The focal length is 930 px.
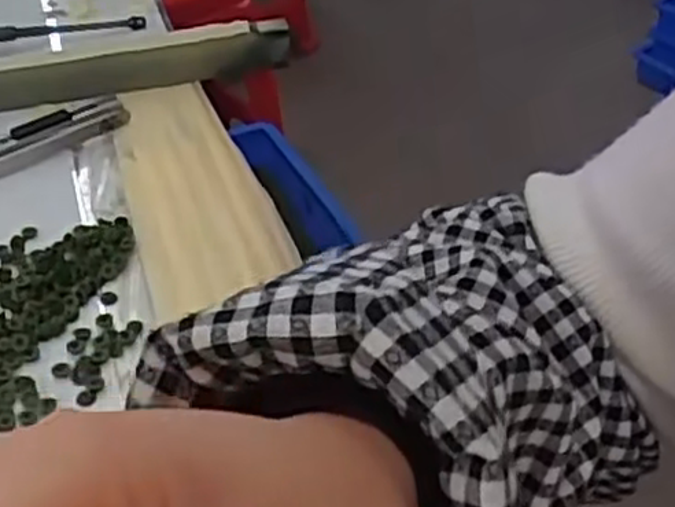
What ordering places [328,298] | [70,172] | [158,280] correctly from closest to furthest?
1. [328,298]
2. [158,280]
3. [70,172]

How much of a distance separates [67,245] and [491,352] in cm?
22.9

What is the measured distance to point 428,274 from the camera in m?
0.31

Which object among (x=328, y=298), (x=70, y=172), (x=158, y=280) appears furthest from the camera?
(x=70, y=172)

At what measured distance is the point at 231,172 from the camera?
0.45 metres

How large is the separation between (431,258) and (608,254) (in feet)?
0.18

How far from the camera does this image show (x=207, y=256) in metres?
0.41

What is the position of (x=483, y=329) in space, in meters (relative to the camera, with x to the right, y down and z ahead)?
(0.038, 0.020, 0.247)

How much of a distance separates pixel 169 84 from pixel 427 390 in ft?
1.22

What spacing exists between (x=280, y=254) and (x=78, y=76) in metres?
0.17

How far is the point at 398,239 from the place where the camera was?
33.5 centimetres

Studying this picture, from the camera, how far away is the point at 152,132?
473mm

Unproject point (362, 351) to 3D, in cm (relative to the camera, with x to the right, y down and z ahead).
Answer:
(0.5, 2.0, 19.1)

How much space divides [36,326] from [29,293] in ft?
0.07

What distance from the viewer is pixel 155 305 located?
37.8 cm

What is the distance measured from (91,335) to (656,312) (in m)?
0.21

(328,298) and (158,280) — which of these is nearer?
(328,298)

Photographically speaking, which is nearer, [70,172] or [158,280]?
[158,280]

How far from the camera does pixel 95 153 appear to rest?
47.3cm

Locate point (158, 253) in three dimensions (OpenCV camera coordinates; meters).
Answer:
(-0.079, 0.000, 0.401)

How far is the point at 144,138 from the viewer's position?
18.41 inches

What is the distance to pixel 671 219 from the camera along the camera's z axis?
0.976ft
